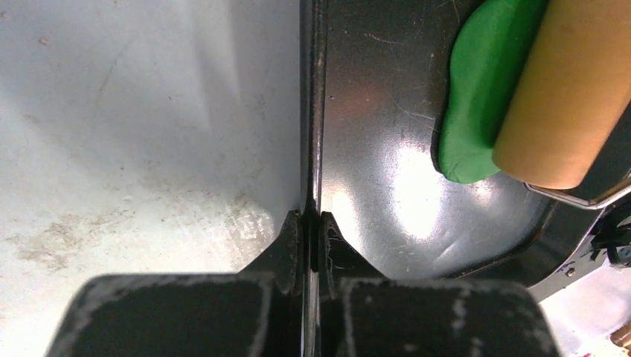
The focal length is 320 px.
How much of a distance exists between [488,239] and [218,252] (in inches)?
7.83

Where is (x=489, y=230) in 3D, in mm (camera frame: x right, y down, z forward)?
(126, 37, 233)

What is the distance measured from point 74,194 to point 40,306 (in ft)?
0.180

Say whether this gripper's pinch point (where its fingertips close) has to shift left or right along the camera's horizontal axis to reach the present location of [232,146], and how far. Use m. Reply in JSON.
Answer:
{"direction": "left", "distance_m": 0.030}

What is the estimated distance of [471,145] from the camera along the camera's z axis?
0.539ft

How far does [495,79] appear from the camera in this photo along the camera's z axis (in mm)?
145

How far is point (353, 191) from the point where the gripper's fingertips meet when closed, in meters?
0.025

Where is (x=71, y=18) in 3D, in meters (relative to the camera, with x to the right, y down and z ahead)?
(-0.065, -0.042, 0.084)

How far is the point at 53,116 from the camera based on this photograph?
0.094m

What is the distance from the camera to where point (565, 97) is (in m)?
0.123

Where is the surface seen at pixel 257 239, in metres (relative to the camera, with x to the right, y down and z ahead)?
(-0.029, 0.029, 0.151)

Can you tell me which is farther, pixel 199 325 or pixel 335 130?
pixel 335 130

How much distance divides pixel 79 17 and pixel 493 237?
0.267 metres

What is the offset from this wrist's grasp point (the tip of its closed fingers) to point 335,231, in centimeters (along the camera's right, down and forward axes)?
(0.9, 0.1, -3.5)

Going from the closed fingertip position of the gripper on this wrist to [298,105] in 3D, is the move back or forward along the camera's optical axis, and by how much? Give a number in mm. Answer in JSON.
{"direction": "back", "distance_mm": 26}

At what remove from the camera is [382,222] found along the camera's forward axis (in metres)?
0.180

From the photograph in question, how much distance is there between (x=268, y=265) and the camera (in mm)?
84

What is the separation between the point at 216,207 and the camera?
0.436 feet

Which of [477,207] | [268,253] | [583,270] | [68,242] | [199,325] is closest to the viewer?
[199,325]

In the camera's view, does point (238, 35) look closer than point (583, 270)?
Yes

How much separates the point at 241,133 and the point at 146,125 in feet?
0.104

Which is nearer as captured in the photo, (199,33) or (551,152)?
(199,33)

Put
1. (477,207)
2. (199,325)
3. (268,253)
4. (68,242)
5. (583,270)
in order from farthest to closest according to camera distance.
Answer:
(583,270) > (477,207) > (68,242) > (268,253) > (199,325)

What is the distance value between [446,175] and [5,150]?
7.08 inches

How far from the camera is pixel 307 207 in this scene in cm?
13.4

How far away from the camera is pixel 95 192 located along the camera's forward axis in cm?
11.0
